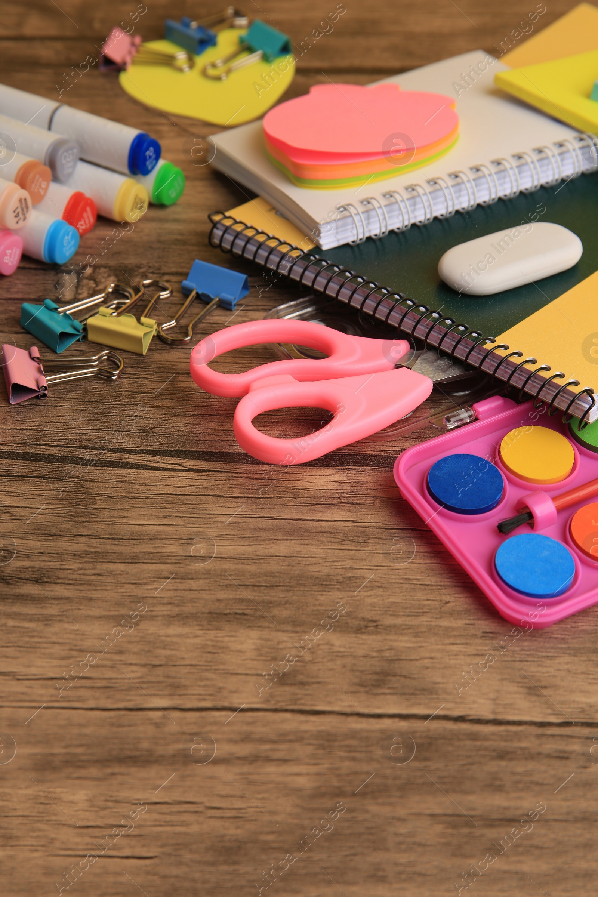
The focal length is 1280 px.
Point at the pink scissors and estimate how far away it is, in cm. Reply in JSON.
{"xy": [311, 386], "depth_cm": 41.5}
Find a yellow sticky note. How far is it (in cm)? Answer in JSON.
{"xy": [208, 91], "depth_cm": 57.5}
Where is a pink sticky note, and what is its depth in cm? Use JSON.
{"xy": [358, 122], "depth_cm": 48.8}
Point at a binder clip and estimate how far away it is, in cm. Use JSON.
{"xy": [62, 319], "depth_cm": 45.9}
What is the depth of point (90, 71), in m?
0.597
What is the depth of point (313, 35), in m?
0.620
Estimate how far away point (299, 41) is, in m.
0.614
